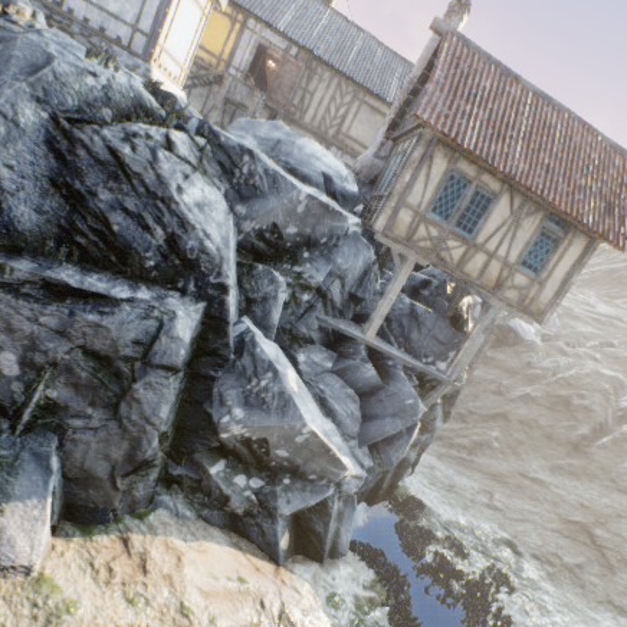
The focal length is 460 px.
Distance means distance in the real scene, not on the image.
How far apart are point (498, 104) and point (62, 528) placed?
50.5ft

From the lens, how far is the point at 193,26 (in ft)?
52.7

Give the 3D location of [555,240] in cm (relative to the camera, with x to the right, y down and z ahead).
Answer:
(737, -215, 1385)

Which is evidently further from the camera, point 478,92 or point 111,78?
point 478,92

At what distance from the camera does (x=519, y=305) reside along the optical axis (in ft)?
46.7

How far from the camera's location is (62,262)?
28.4 ft

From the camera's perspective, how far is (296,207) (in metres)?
12.4

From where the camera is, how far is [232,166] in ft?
36.5

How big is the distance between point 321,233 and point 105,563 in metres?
9.65

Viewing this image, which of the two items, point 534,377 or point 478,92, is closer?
point 478,92

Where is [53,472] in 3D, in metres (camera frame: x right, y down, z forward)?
(-4.56, 2.84, 8.14)

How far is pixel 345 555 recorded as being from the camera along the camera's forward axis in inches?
564

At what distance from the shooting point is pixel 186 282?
391 inches

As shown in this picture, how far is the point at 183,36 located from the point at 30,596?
15598 mm

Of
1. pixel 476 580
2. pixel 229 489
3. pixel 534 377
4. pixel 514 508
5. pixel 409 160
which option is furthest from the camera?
pixel 534 377

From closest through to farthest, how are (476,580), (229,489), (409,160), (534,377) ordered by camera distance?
(229,489) → (409,160) → (476,580) → (534,377)

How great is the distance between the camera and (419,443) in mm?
19885

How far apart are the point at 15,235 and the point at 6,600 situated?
19.2 feet

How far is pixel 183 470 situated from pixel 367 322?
7.25 metres

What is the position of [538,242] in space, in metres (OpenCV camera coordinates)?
(6.83, -2.10, 13.84)

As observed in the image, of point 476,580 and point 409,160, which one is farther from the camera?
point 476,580

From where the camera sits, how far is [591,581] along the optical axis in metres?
18.3

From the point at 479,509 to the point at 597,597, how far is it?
5.89m
